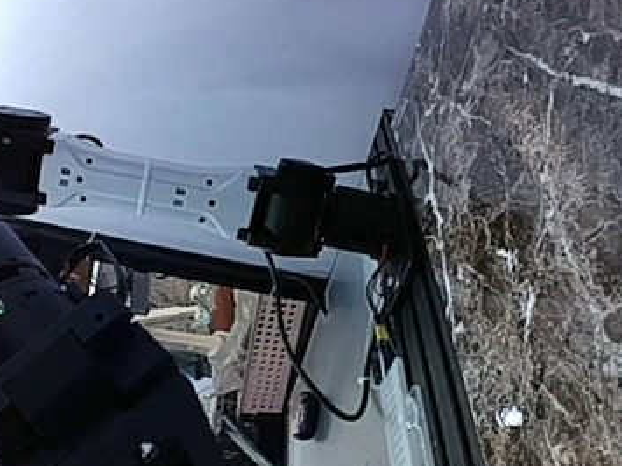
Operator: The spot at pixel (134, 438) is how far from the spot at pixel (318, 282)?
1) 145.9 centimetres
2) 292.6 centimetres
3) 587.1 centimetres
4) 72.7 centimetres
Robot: 4
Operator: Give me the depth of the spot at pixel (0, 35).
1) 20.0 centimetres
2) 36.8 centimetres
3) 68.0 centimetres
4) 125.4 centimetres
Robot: 3
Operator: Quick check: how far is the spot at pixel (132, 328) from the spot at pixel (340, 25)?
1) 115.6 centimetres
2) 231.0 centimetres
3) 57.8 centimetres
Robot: 3
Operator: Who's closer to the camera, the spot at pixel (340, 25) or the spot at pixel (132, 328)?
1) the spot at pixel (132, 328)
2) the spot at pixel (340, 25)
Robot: 1
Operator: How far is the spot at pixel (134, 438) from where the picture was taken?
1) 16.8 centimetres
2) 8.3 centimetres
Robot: 1
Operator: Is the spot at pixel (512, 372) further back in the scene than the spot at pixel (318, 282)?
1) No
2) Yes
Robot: 1
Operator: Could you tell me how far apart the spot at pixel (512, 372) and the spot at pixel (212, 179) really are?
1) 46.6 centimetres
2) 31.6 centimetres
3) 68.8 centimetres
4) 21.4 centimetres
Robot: 2
